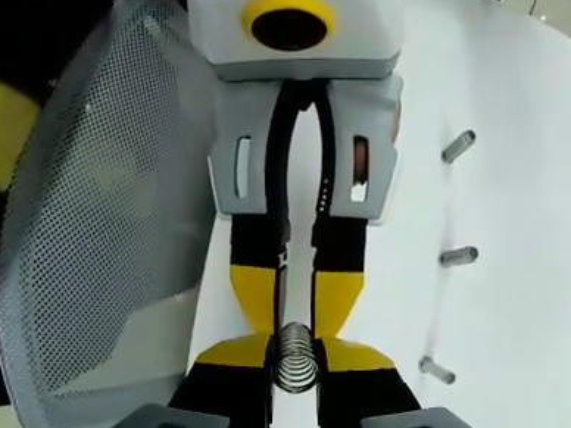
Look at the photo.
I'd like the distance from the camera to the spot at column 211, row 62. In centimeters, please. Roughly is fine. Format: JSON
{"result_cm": 11}

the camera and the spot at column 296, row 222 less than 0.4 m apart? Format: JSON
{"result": true}

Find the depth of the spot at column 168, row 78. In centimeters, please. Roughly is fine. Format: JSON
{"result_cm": 26}

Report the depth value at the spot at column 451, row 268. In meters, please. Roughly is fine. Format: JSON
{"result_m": 0.28}

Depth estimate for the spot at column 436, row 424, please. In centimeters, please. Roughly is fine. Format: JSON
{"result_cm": 5}

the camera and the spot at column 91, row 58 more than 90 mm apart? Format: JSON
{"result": true}

